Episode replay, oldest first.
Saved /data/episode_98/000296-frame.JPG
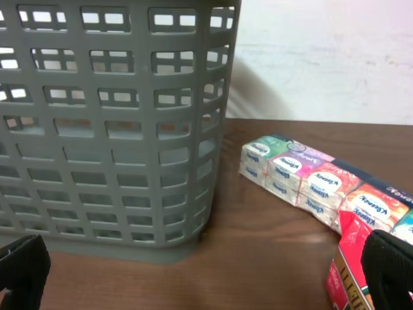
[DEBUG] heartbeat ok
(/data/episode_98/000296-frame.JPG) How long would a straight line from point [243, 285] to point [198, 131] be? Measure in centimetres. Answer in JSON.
{"answer_cm": 16.5}

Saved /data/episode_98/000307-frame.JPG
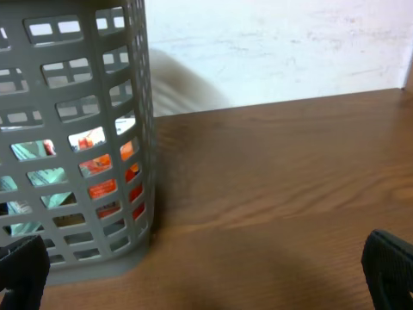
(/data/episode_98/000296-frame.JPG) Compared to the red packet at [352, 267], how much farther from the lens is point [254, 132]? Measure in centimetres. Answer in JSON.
{"answer_cm": 33.8}

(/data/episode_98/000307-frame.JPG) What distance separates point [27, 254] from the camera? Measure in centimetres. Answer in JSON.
{"answer_cm": 8.5}

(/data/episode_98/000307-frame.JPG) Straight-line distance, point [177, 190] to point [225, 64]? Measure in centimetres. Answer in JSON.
{"answer_cm": 31.3}

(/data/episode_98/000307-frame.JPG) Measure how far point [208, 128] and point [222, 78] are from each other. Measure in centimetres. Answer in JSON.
{"answer_cm": 12.5}

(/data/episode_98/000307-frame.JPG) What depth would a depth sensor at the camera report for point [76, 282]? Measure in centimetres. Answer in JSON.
{"answer_cm": 28.6}

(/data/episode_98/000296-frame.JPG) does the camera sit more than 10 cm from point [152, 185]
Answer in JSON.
{"answer": true}

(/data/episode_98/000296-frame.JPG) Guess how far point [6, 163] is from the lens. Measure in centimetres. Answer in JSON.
{"answer_cm": 21.9}

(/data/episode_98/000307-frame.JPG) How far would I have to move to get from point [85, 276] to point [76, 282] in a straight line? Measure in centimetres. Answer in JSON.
{"answer_cm": 1.5}

